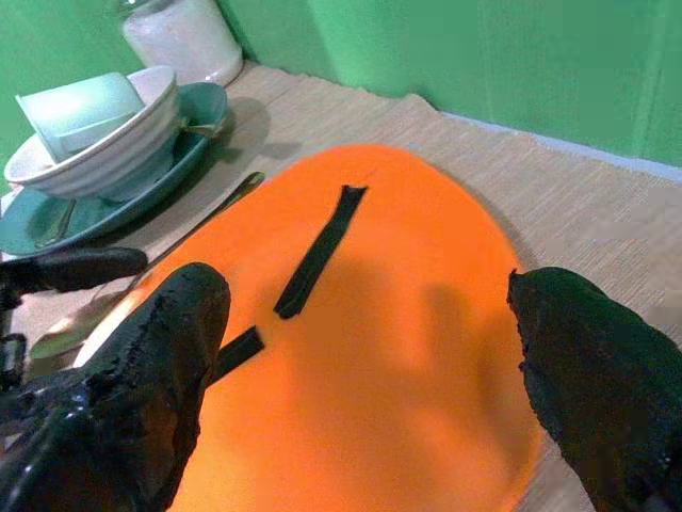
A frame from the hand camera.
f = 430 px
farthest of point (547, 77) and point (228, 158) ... point (228, 158)
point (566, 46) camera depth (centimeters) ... 19.1
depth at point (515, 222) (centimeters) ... 20.5
